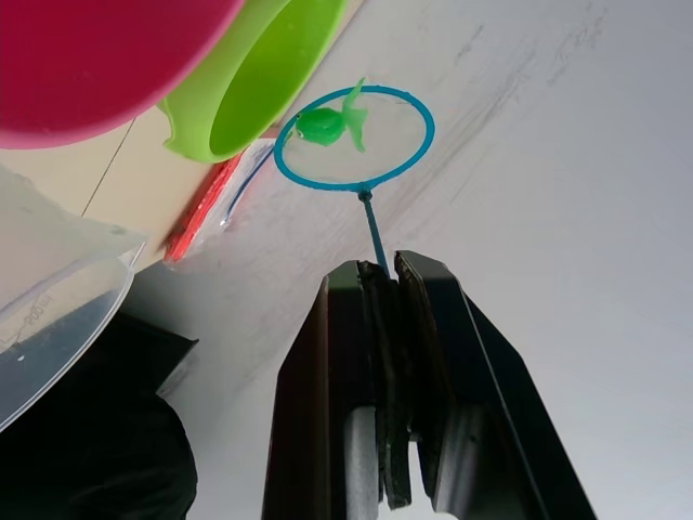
Question: Please report the distance between the lens and the green fish at [325, 127].
Answer: Depth: 19.0 cm.

Question: Relative to the point at [497, 17], how far back does the point at [226, 363] sit?
Answer: Depth difference is 28.0 cm.

Question: which is nearer, the point at [386, 304] or the point at [500, 24]
Answer: The point at [386, 304] sits closer.

